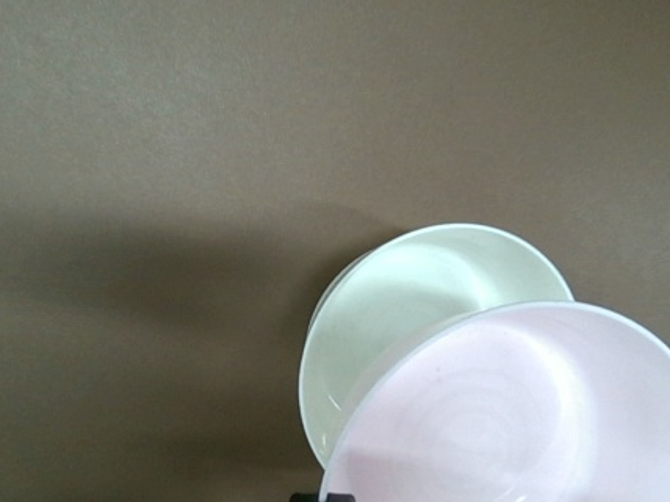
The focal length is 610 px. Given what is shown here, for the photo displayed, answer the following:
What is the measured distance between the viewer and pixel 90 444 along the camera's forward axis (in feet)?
0.800

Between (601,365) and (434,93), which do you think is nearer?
(601,365)

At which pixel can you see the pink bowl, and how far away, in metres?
(543, 466), 0.195 metres

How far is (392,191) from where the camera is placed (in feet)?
0.852

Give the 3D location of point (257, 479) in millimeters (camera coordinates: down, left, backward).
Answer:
(102, 34, -263)

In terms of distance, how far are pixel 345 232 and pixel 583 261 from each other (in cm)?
12.0

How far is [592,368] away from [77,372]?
7.49 inches

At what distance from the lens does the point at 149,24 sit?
0.230 meters

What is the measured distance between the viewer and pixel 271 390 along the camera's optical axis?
260mm

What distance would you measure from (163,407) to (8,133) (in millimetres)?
118

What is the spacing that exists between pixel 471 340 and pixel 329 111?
112 millimetres

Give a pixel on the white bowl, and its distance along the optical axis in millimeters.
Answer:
[393,310], 260 millimeters

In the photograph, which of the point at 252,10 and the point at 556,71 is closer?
the point at 252,10

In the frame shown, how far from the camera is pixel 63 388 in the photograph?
0.239 meters

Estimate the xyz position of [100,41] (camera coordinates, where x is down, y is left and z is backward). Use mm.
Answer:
(-75, 84, -227)

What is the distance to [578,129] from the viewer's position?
27.7cm

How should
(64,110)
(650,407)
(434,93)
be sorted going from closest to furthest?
(650,407)
(64,110)
(434,93)

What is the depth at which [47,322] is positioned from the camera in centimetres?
23.4

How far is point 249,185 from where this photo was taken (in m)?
0.246
